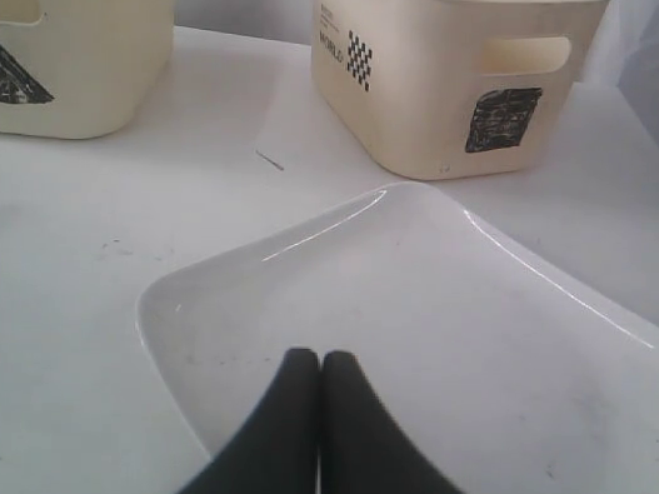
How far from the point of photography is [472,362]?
35.5 centimetres

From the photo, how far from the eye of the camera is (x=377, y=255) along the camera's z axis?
0.425 meters

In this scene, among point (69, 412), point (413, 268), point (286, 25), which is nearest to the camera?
point (69, 412)

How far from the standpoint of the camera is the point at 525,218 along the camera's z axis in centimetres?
47.7

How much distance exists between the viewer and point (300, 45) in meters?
0.744

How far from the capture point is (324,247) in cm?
42.8

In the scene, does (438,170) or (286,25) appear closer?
(438,170)

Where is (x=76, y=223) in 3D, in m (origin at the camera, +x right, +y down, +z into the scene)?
(-0.176, -0.017, 0.429)

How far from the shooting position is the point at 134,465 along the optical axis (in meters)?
0.289

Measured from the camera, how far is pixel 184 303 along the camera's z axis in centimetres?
37.4

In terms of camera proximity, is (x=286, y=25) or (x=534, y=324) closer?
(x=534, y=324)

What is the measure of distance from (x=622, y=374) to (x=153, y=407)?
10.15 inches

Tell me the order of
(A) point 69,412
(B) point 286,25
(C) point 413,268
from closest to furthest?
1. (A) point 69,412
2. (C) point 413,268
3. (B) point 286,25

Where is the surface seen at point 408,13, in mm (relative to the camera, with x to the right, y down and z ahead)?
(54, -159, 416)

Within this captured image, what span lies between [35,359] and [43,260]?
8.5 centimetres

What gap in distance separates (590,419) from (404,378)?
97 mm

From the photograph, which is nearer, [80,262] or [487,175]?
[80,262]

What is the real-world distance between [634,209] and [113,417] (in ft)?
1.362

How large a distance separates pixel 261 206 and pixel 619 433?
0.272 metres

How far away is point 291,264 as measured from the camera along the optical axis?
41.1cm

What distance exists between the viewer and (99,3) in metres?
0.442

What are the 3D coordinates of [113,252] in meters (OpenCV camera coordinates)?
(-0.143, 0.003, 0.407)

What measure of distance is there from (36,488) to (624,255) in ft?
1.292
